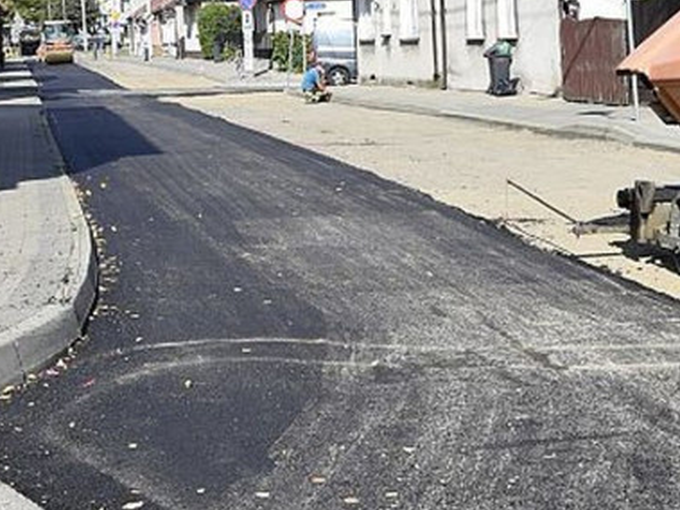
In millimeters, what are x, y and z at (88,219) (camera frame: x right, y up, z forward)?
(-2012, 296, 12092)

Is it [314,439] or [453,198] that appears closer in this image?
[314,439]

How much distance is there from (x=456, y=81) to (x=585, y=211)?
22.4 meters

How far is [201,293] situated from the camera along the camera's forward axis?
28.8 ft

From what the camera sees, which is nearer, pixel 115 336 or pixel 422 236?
pixel 115 336

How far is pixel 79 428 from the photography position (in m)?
5.99

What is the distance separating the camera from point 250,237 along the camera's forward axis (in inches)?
429

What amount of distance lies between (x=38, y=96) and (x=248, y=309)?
1146 inches

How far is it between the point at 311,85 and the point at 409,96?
2.28 meters

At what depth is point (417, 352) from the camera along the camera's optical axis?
705 cm

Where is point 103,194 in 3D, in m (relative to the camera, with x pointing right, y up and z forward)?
(-2.18, 0.57, 13.88)

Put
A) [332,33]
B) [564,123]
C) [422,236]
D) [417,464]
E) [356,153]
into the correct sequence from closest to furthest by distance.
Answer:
[417,464]
[422,236]
[356,153]
[564,123]
[332,33]

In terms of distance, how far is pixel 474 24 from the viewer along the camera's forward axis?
3242 cm

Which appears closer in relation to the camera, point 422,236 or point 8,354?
point 8,354

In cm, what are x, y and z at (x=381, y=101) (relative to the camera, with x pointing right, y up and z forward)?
(87, 323, 3051)

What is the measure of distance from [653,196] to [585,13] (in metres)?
18.8

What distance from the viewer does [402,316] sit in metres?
7.91

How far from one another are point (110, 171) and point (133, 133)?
20.6 feet

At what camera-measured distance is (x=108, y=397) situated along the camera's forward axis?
6.45m

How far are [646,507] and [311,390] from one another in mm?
2069

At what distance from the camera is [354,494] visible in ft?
16.3

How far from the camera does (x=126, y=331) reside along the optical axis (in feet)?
25.5

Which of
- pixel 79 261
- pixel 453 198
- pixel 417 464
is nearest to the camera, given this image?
pixel 417 464
